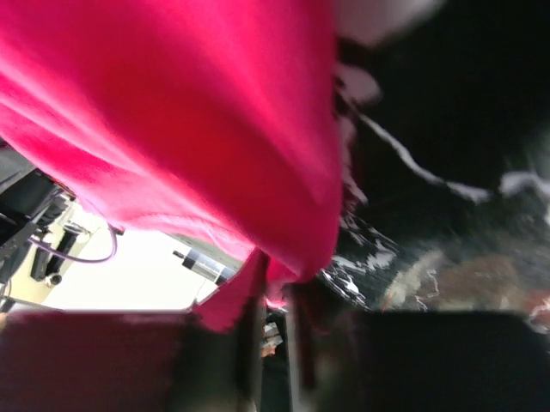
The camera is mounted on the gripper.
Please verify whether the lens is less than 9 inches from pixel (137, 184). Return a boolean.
True
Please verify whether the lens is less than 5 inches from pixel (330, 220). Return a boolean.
True
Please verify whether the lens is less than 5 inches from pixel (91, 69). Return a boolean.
True
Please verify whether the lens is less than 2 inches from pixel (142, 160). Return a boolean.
False
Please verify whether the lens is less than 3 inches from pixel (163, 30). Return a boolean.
True
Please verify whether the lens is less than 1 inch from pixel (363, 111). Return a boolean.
False
